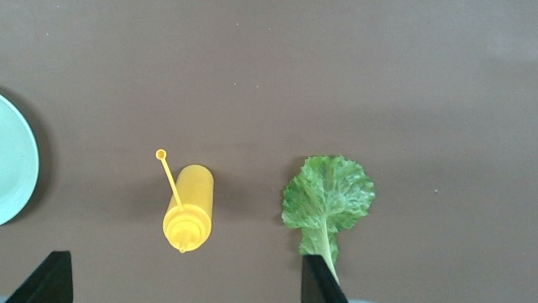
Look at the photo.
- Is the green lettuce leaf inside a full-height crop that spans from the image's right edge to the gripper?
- yes
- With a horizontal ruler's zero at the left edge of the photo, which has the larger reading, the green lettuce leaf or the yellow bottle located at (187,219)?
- the green lettuce leaf
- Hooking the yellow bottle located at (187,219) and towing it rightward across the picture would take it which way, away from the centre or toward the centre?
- toward the centre
